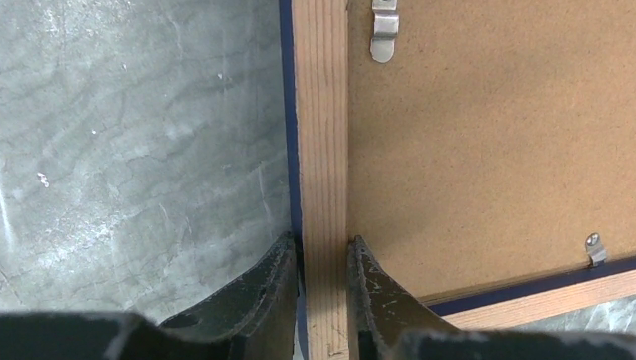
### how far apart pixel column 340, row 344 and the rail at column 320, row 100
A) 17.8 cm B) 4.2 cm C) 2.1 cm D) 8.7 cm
D) 8.7 cm

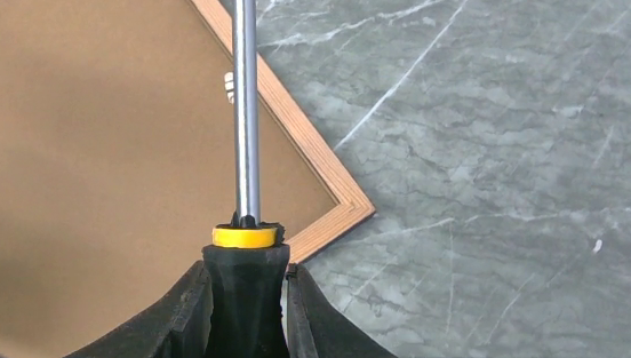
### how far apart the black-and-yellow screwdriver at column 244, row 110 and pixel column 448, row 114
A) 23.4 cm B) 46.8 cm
A) 23.4 cm

